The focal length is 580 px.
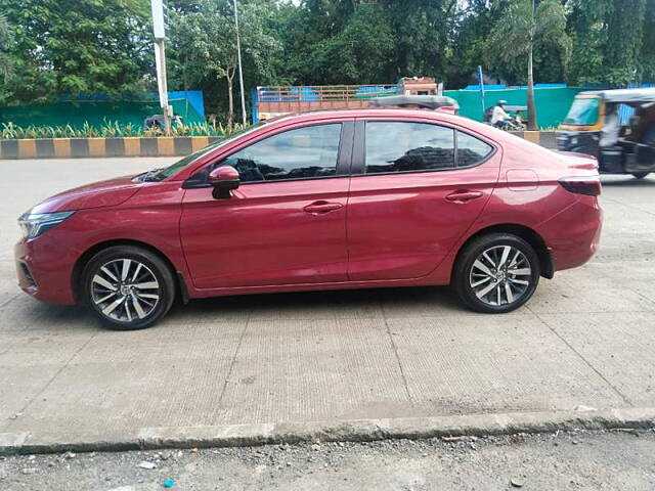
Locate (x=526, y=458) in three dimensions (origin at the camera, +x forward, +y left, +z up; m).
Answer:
(3.02, -1.04, -1.11)

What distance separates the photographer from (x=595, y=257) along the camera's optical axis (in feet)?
21.8

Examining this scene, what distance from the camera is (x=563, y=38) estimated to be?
2495cm

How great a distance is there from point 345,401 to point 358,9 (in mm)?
29548

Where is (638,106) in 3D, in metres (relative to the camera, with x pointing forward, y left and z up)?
(11.10, -5.94, 2.65)

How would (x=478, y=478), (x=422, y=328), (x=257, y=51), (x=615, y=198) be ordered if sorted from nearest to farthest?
(x=478, y=478) < (x=422, y=328) < (x=615, y=198) < (x=257, y=51)

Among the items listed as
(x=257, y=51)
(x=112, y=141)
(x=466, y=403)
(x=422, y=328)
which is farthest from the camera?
(x=257, y=51)

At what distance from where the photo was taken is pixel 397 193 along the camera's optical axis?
181 inches

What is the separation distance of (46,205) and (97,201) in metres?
0.47

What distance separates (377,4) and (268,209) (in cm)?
2840

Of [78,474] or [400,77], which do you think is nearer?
[78,474]

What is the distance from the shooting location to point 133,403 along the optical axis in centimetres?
354

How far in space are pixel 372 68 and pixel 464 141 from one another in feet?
88.8

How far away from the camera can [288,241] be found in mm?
4555

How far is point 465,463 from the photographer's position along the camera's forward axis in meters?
2.99

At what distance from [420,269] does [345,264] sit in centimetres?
62

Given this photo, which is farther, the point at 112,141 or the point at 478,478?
the point at 112,141

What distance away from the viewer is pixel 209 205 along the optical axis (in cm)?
448

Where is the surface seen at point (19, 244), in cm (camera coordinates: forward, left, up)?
(467, 247, 0)

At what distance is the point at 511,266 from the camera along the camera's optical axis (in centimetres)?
479

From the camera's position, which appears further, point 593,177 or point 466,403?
point 593,177

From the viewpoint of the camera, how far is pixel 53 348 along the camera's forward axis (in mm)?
4395

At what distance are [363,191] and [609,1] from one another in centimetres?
2728
